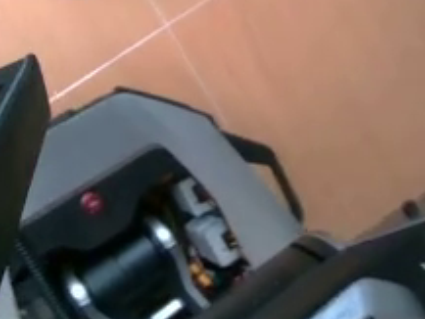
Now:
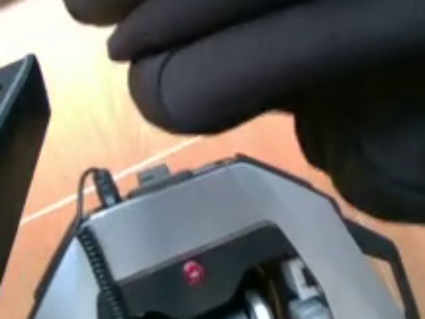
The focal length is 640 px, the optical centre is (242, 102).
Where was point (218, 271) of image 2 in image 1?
[114, 199]
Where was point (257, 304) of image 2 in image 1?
[156, 225]
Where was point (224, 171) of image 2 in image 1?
[105, 103]
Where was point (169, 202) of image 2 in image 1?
[56, 140]
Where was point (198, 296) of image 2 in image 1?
[99, 226]
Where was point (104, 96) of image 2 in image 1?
out of view
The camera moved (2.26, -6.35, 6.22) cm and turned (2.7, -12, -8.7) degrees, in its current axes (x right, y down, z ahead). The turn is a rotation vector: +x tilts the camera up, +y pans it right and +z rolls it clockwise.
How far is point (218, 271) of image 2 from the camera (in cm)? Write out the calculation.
Same point in image 1: (114, 199)
Lens distortion: small
With the camera's turn undone = (114, 199) rotated by (-2.7, 12, 8.7) degrees = (234, 217)
Disparity in y = 217 − 271 = -54 px
Pixels from centre = 217 − 102 = 115 px
Depth = (focal length × move down − pixels from centre × move ahead) / disparity = (640 × (-6.35) − 115 × 6.22) / (-54) = (-4064 − 715.3) / (-54) = -4779.3 / (-54) = 88.5 cm
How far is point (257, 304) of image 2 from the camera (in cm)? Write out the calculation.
Same point in image 1: (156, 225)
Lens distortion: small
With the camera's turn undone = (156, 225) rotated by (-2.7, 12, 8.7) degrees = (270, 251)
Disparity in y = 251 − 304 = -53 px
Pixels from centre = 251 − 102 = 149 px
Depth = (focal length × move down − pixels from centre × move ahead) / disparity = (640 × (-6.35) − 149 × 6.22) / (-53) = (-4064 − 926.78) / (-53) = -4990.78 / (-53) = 94.2 cm
